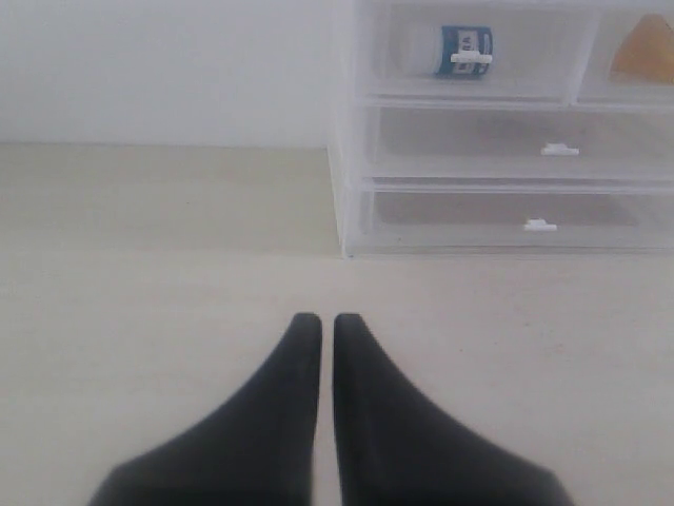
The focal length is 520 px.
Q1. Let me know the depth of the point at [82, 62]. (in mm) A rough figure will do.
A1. 613 mm.

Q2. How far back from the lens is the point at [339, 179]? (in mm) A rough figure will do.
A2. 508 mm.

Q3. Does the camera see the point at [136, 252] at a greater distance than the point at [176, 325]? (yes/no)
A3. Yes.

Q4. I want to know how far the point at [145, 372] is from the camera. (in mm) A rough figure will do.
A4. 359 mm.

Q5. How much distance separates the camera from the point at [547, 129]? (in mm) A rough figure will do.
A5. 429 mm.

